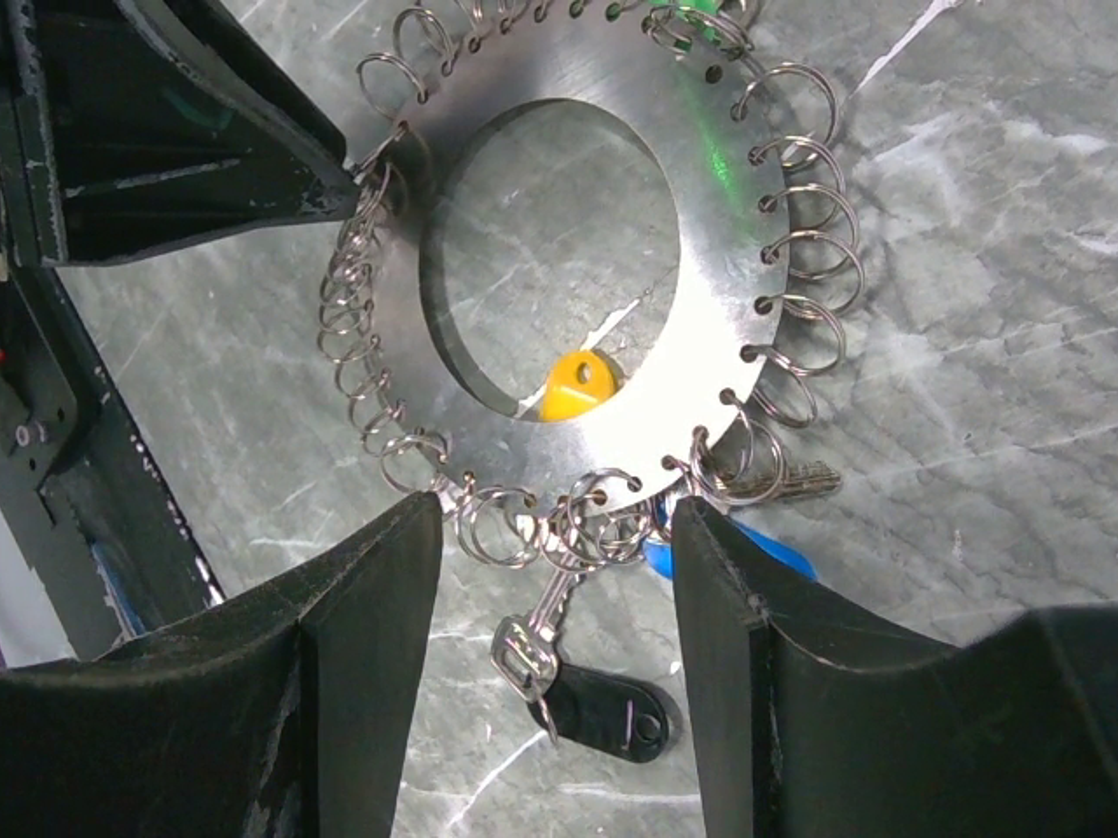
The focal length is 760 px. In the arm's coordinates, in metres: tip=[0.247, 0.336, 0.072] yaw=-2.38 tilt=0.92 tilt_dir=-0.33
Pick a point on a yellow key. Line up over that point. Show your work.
Yellow key: at (584, 379)
Spot straight below the gripper: (665, 476)
Offset right in the picture ≈ -0.028 m
Offset up in the picture ≈ 0.023 m
Picture right, in the arm's axes = (cos(yaw), sin(yaw)) = (cos(-2.38), sin(-2.38)) = (-0.724, -0.690)
Picture up, in the arm's axes = (-sin(yaw), cos(yaw)) = (0.690, -0.724)
Move = offset right · picture right + offset up · picture up = -0.028 · (-0.724, -0.690) + 0.023 · (0.690, -0.724) = (0.036, 0.003) m
New position = tip + move = (0.247, 0.336) + (0.036, 0.003) = (0.283, 0.339) m
Length of the move = √(0.036² + 0.003²) = 0.036 m
Already lined up (within 0.02 m)? 0.036 ≥ 0.02, so no
